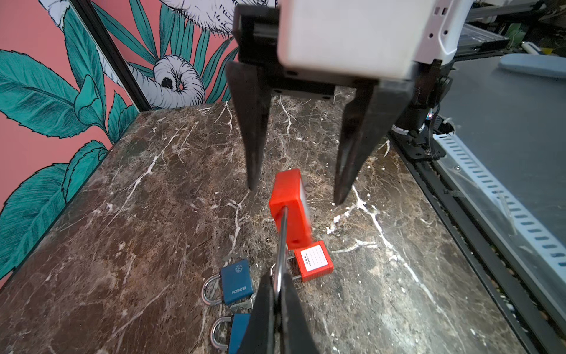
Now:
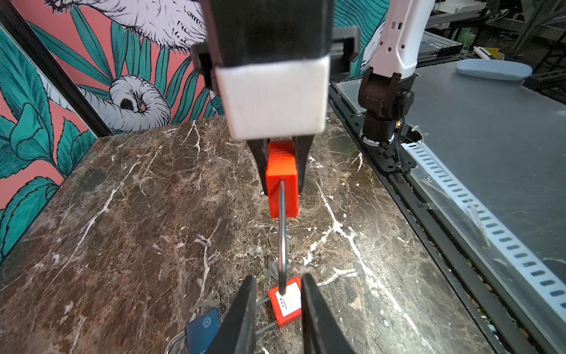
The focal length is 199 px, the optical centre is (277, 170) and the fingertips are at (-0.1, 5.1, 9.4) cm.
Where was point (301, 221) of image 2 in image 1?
[326, 196]
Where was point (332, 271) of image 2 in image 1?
[354, 241]
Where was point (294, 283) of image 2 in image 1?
[317, 246]
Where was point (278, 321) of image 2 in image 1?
[302, 274]
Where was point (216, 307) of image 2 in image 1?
[246, 259]
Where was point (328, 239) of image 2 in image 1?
[351, 214]
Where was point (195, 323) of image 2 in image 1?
[228, 268]
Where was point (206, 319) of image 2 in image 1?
[238, 266]
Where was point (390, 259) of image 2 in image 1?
[411, 236]
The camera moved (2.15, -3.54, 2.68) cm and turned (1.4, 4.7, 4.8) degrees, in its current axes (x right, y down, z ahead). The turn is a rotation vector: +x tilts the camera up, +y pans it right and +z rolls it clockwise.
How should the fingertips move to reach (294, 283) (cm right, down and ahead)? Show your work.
Match in image 1: (317, 246)
Lens distortion: small
Corrected for the turn = (317, 246) rotated by (-1.4, -4.7, -4.8) degrees = (307, 248)
Parallax in y = 248 − 283 = -35 px
Pixels from centre = 248 − 170 = 78 px
Depth = (focal length × move down − pixels from centre × move ahead) / parallax = (199 × (-3.54) − 78 × 2.68) / (-35) = (-704.46 − 209.04) / (-35) = -913.5 / (-35) = 26.1 cm
Right of the camera ≈ 2.3 cm
Down from the camera ≈ 13.9 cm
Offset = (right, down, depth) − fingertips = (2.3, 13.9, 26.1) − (-0.1, 5.1, 9.4) = (2.4, 8.8, 16.7) cm
If I closed now, would that point be between the fingertips? no
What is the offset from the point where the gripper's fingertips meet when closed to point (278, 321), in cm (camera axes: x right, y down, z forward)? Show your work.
Match in image 1: (302, 274)
Lens distortion: small
Corrected for the turn = (302, 274) rotated by (-1.4, -4.7, -4.8) degrees = (295, 278)
Parallax in y = 278 − 321 = -43 px
Pixels from centre = 278 − 170 = 108 px
Depth = (focal length × move down − pixels from centre × move ahead) / parallax = (199 × (-3.54) − 108 × 2.68) / (-43) = (-704.46 − 289.44) / (-43) = -993.9 / (-43) = 23.1 cm
Right of the camera ≈ 0.2 cm
Down from the camera ≈ 16.4 cm
Offset = (right, down, depth) − fingertips = (0.2, 16.4, 23.1) − (-0.1, 5.1, 9.4) = (0.3, 11.3, 13.7) cm
If I closed now, would that point be between the fingertips? no
